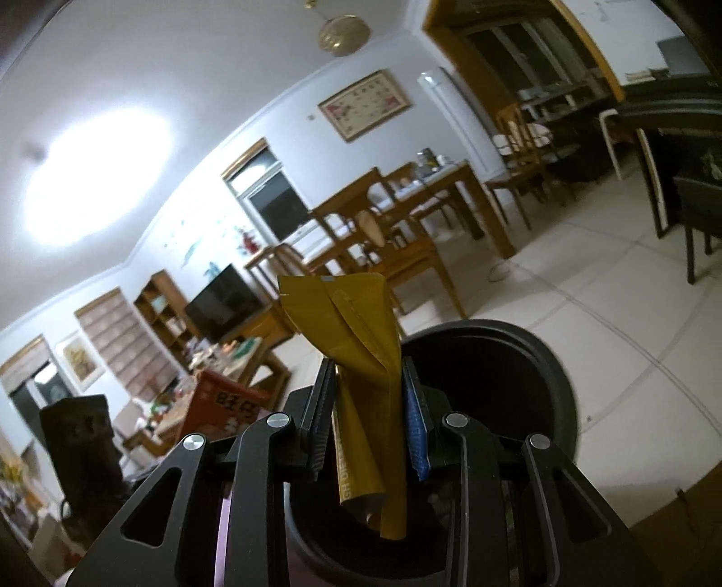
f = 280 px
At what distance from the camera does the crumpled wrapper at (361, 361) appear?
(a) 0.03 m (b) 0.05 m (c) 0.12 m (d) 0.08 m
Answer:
c
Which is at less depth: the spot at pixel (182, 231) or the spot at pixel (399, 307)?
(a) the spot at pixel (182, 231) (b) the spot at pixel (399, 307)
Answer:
b
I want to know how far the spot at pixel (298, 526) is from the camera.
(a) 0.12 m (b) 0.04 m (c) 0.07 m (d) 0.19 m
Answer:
d
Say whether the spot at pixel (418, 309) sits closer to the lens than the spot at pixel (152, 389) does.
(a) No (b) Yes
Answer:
b
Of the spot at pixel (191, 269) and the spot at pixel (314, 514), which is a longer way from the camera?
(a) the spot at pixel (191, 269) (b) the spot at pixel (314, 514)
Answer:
a
